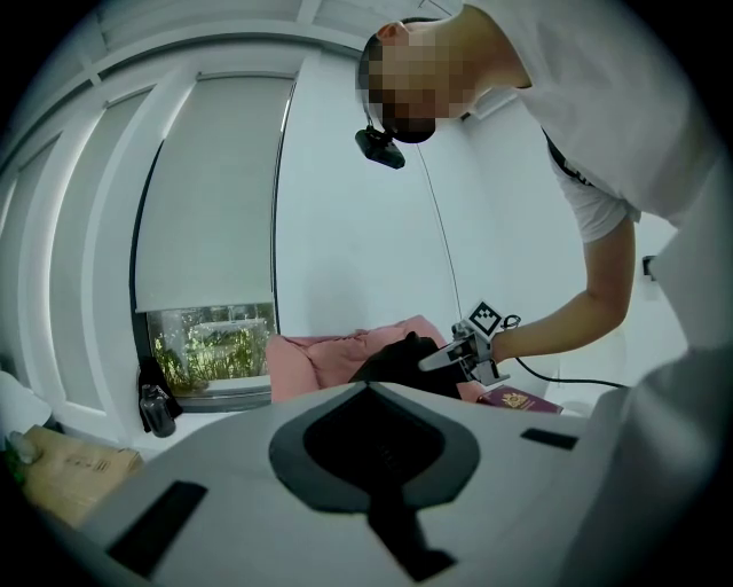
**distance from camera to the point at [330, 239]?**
0.599 m

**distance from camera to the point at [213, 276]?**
0.594 m

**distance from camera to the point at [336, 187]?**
0.608 m

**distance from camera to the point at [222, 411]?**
0.598 m

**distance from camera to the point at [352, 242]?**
0.635 m

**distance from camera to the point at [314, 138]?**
0.562 m

